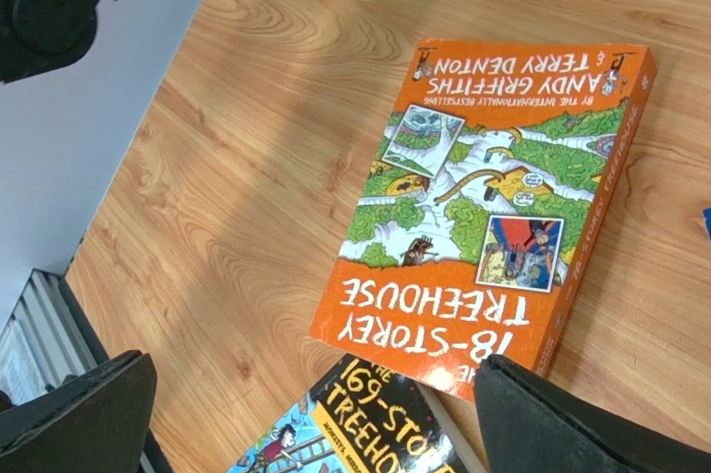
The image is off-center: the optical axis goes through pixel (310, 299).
In the camera's frame, with x right, y down, z forward, what is the (x, y, z) position of the orange book in cm? (7.5, -0.5, 31.6)
